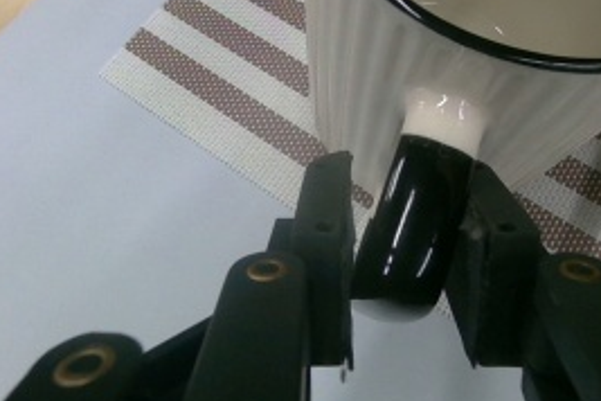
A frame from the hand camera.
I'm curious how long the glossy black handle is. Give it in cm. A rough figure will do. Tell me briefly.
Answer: I'd put the glossy black handle at 3 cm.
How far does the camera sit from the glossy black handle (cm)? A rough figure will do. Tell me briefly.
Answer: Depth: 7 cm.
